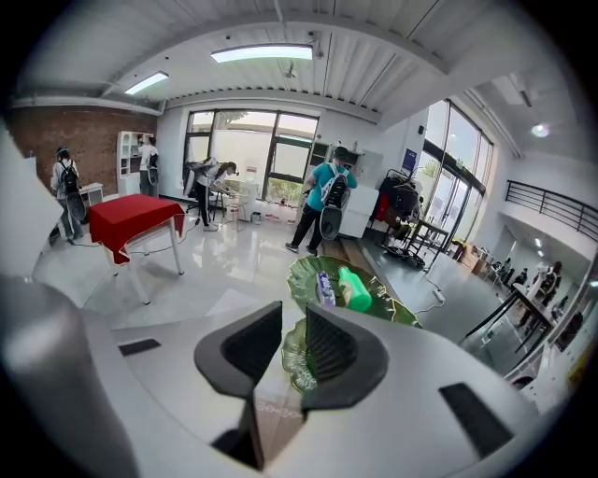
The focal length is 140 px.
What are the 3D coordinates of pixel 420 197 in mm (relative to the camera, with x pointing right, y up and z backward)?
(2876, 876, -2583)

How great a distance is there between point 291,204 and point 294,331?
3273mm

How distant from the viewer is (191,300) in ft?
3.522

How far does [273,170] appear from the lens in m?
3.194

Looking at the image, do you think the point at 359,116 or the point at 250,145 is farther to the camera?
the point at 250,145

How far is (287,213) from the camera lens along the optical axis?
3074 millimetres

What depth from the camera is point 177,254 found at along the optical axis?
3.899ft

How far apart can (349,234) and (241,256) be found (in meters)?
2.059

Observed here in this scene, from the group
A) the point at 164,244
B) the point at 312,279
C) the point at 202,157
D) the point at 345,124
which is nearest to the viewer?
the point at 312,279

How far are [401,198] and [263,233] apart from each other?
2.695 meters

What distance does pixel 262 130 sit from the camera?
281.7 centimetres

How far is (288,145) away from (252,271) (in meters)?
2.839

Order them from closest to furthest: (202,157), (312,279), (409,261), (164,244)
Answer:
(312,279), (164,244), (409,261), (202,157)

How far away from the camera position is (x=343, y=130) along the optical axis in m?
2.422

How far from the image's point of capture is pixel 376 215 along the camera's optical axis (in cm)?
268.0

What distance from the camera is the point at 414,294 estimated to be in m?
1.360

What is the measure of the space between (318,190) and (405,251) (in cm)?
196.3

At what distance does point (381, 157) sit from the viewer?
7.132 ft

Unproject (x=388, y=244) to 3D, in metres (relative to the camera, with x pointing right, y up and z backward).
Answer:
(1.964, -0.188, -2.709)

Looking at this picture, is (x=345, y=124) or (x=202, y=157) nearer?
(x=345, y=124)

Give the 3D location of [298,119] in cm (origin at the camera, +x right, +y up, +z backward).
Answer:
(5.2, 262.9, -266.2)

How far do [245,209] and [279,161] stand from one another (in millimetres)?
1400

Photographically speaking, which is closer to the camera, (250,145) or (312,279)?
(312,279)
